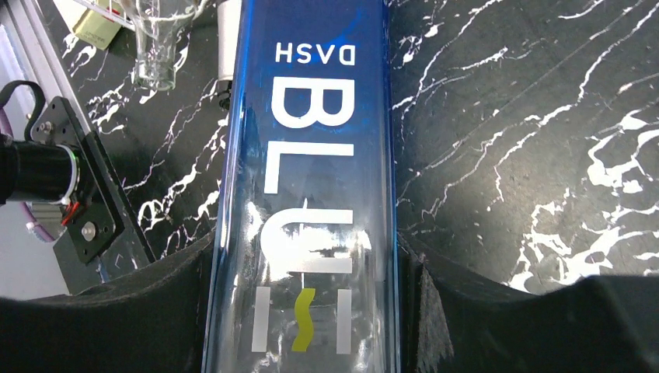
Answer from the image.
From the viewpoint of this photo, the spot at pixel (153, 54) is 10.8 in away.
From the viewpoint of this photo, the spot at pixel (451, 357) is 2.7 in away.
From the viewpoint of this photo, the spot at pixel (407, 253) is 4.1 in away.
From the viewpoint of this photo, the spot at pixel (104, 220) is 13.6 in away.
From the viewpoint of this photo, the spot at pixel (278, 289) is 4.0 in away.
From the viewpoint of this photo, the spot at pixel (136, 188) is 13.2 in away.
